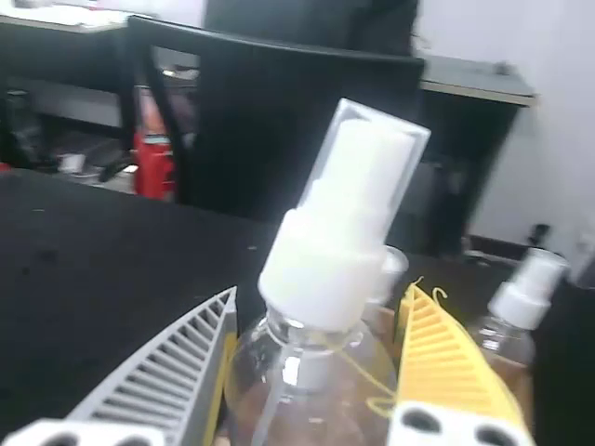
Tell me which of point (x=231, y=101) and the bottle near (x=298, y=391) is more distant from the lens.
That would be point (x=231, y=101).

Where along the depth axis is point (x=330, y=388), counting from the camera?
Its depth is about 10.3 cm.

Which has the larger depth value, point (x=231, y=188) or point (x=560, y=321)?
Point (x=231, y=188), by depth.

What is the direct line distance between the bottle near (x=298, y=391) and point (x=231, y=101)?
Just about 51.8 cm.

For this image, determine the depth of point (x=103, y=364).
Its depth is about 31.8 cm.

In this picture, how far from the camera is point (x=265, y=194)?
It's roughly 63.7 cm from the lens.

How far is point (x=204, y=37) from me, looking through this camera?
It's about 53.8 cm away.

